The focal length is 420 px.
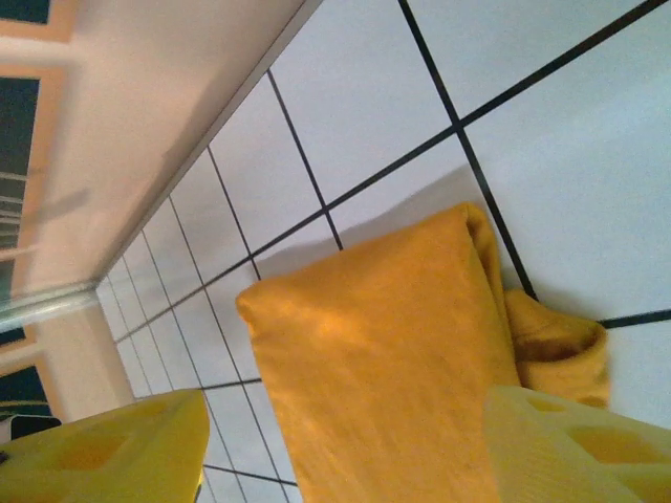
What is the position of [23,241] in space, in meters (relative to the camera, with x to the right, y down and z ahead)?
(-0.336, -0.016, 0.442)

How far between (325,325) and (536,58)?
0.569ft

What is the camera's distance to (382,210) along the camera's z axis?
22.7 cm

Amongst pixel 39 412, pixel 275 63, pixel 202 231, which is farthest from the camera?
pixel 39 412

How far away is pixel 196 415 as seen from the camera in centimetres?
8.6

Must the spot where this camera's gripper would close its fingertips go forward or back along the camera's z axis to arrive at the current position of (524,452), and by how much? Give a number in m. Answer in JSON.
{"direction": "back", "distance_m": 0.022}

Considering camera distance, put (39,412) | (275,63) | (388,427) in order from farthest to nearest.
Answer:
(39,412), (275,63), (388,427)

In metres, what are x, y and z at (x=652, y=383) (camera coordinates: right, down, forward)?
(0.120, 0.048, 0.155)

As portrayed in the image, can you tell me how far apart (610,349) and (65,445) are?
0.18 meters

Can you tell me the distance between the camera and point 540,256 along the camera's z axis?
0.568 feet

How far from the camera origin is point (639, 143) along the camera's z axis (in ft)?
0.46

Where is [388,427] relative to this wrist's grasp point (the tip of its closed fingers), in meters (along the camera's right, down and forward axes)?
(0.028, 0.061, 0.136)

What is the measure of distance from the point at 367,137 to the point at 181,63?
130 millimetres

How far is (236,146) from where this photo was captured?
0.31 m

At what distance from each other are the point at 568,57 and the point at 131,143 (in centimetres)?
30.0

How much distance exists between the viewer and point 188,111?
0.31 metres

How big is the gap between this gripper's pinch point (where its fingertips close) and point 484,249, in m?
0.12

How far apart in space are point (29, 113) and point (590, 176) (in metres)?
0.31

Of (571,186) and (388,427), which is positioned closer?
(571,186)

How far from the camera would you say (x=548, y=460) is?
0.208ft

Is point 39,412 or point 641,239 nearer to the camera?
point 641,239

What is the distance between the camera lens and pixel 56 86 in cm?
24.1

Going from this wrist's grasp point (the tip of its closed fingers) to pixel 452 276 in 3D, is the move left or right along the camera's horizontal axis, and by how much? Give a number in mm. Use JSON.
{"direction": "right", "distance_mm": 51}

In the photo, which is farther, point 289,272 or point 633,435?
point 289,272

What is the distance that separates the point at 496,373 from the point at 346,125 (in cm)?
14.8

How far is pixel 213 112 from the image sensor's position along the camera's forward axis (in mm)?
318

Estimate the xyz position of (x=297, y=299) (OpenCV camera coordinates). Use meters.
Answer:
(-0.024, 0.028, 0.266)
